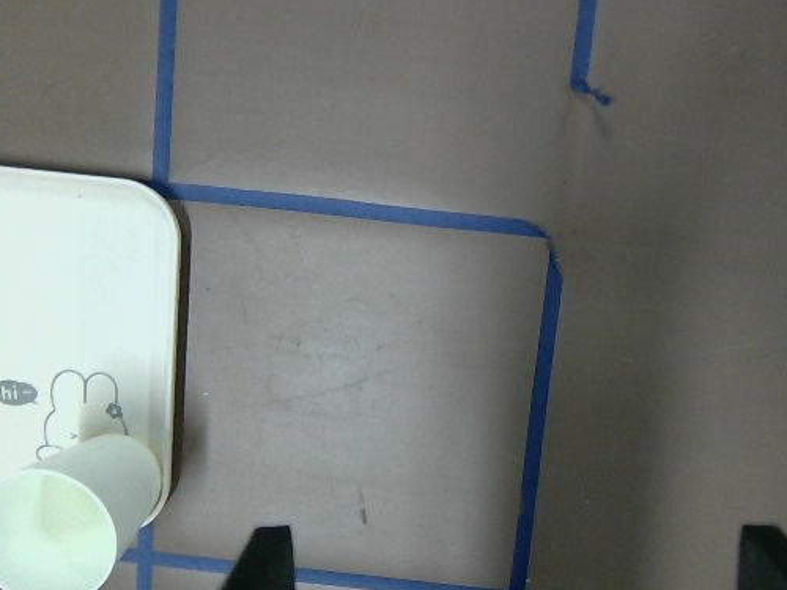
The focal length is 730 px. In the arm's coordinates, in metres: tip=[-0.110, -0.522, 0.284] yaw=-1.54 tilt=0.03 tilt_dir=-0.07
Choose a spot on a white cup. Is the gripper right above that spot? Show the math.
White cup: at (51, 527)
Spot straight below the gripper: (489, 333)
Error right in the image ≈ -0.263 m
Error up in the image ≈ -0.107 m
Image right, in the arm's axes = (cos(yaw), sin(yaw)) = (cos(-1.54), sin(-1.54)) = (0.031, -1.000)
Image up, in the arm's axes = (-sin(yaw), cos(yaw)) = (1.000, 0.031)
Move = error right · image right + error up · image up = -0.263 · (0.031, -1.000) + (-0.107) · (1.000, 0.031) = (-0.115, 0.260) m
New position = tip + move = (-0.110, -0.522) + (-0.115, 0.260) = (-0.225, -0.262) m
Distance to move = √((-0.115)² + 0.260²) = 0.284 m
Lined up (within 0.02 m)? 0.284 ≥ 0.02, so no
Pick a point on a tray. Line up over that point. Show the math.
Tray: at (70, 258)
Spot straight below the gripper: (489, 333)
Error right in the image ≈ -0.254 m
Error up in the image ≈ 0.052 m
Image right, in the arm's axes = (cos(yaw), sin(yaw)) = (cos(-1.54), sin(-1.54)) = (0.031, -1.000)
Image up, in the arm's axes = (-sin(yaw), cos(yaw)) = (1.000, 0.031)
Move = error right · image right + error up · image up = -0.254 · (0.031, -1.000) + 0.052 · (1.000, 0.031) = (0.044, 0.256) m
New position = tip + move = (-0.110, -0.522) + (0.044, 0.256) = (-0.066, -0.266) m
Distance to move = √(0.044² + 0.256²) = 0.260 m
Lined up to begin with (within 0.02 m)? 0.260 ≥ 0.02, so no
